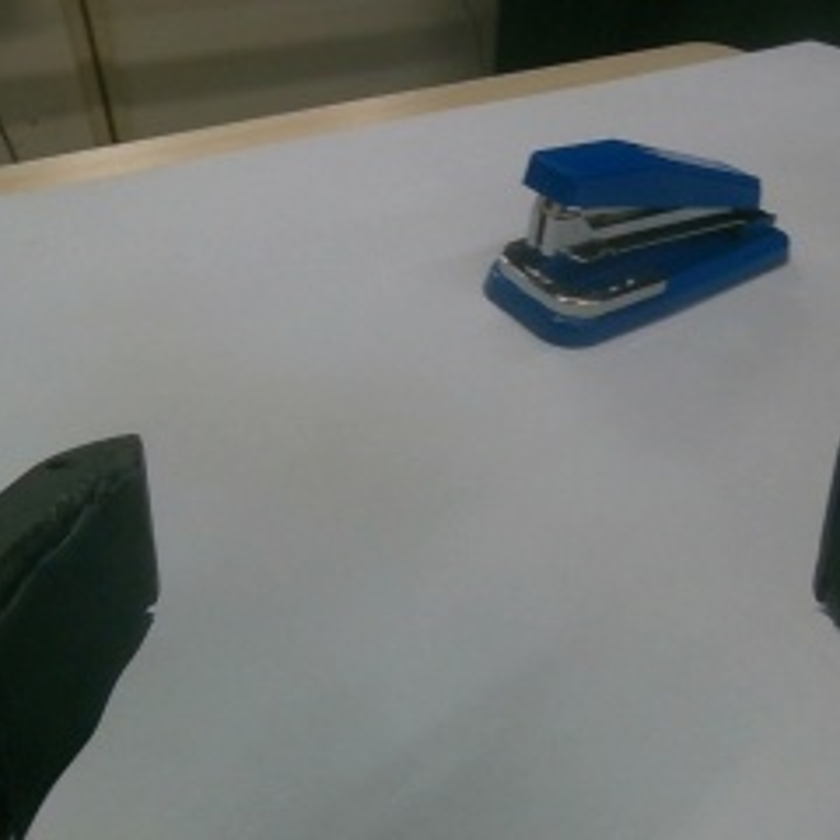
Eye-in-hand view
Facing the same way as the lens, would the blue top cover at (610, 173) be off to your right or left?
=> right
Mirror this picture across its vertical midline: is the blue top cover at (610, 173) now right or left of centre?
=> left
